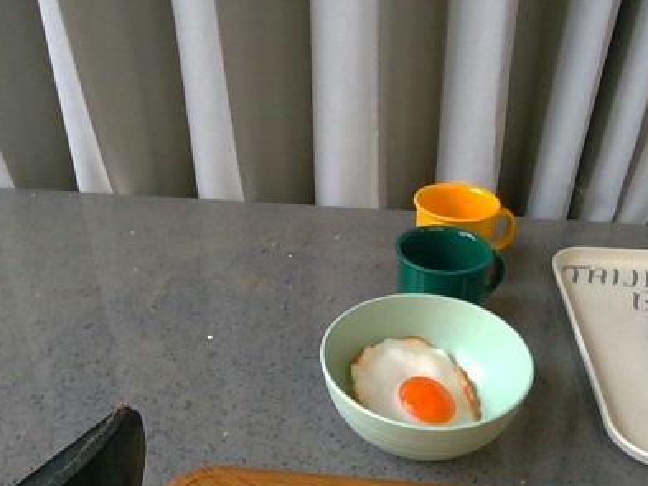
* **the green bowl at column 427, row 442 camera range:** 350 mm
* **distance from camera to pixel column 488, row 142:** 642 mm
* **far object pixel column 584, row 25 vs pixel column 554, row 185:** pixel column 554, row 185
* **pixel column 294, row 289 distance from viewpoint:** 562 mm
* **farther item, pixel column 624, row 394 vs pixel column 431, row 437:** pixel column 624, row 394
* **pixel column 282, row 58 z distance from camera:** 671 mm
